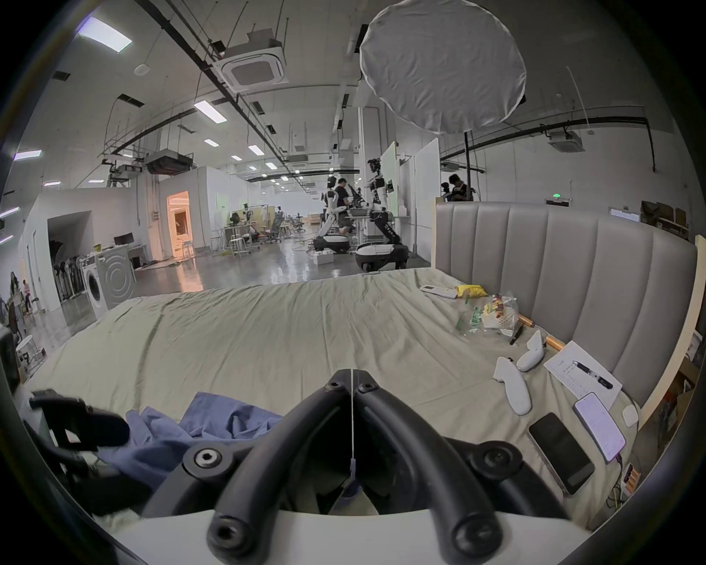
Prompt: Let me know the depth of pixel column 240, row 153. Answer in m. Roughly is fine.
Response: 6.0 meters.

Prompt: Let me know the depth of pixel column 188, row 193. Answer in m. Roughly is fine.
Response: 5.2 meters.

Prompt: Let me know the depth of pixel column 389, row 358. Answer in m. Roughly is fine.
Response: 0.4 meters.

